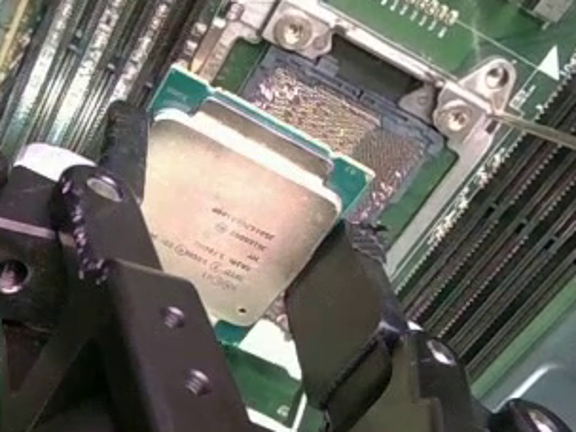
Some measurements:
Give me the range from the camera to the cpu at (241, 218).
153 millimetres
Give me the range from the camera to the surface at (150, 90).
186 millimetres
Give me the range from the camera to the surface at (408, 188).
207 millimetres
Give me the range from the camera to the surface at (254, 110).
144 millimetres
Give me the range from the camera to the surface at (336, 57).
188 millimetres
Give me the range from the camera to the surface at (510, 376).
238 millimetres
